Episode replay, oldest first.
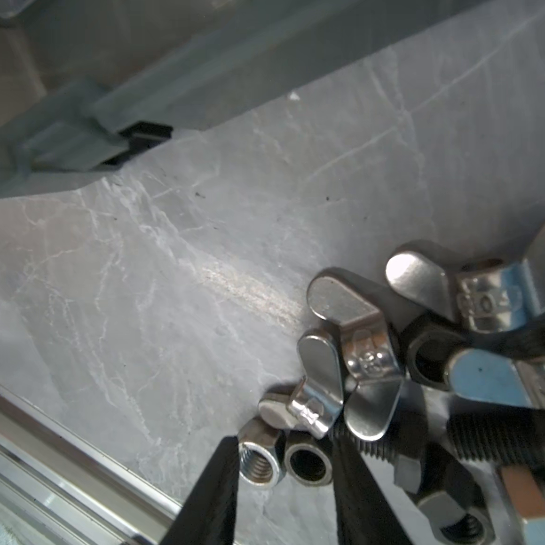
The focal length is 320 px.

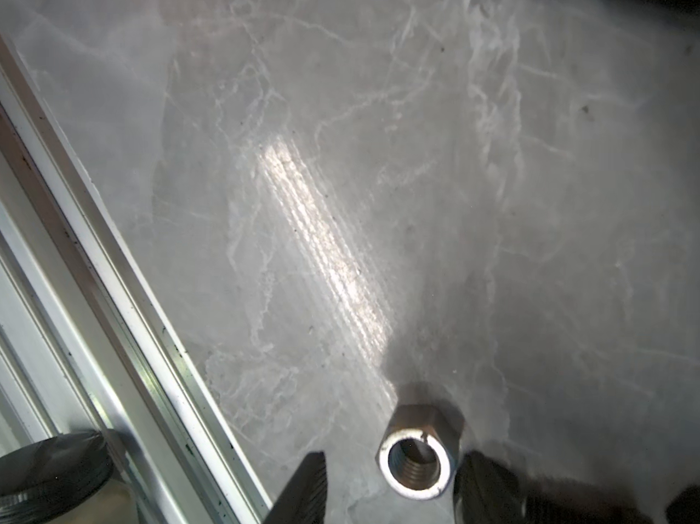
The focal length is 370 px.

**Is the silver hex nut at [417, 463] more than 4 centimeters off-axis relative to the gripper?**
nope

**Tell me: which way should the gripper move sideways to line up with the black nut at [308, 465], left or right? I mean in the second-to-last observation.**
right

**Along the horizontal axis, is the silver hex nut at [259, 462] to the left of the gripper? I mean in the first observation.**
yep

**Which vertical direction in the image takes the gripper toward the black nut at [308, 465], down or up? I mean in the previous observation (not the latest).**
down

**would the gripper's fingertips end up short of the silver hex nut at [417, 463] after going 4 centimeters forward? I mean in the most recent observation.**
nope

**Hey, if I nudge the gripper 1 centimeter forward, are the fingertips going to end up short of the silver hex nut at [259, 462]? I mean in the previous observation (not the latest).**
yep

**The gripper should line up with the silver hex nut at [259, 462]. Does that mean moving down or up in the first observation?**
down

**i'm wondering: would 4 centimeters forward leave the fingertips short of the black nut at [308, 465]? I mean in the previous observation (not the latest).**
nope

